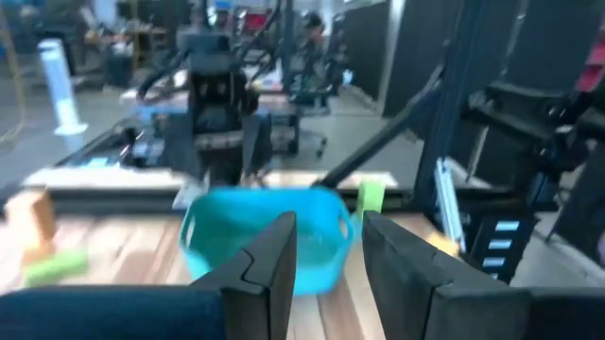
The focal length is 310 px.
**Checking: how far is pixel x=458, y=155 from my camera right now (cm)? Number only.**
298.8

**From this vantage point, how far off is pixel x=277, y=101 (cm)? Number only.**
147.0

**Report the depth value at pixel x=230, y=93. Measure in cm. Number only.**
33.4

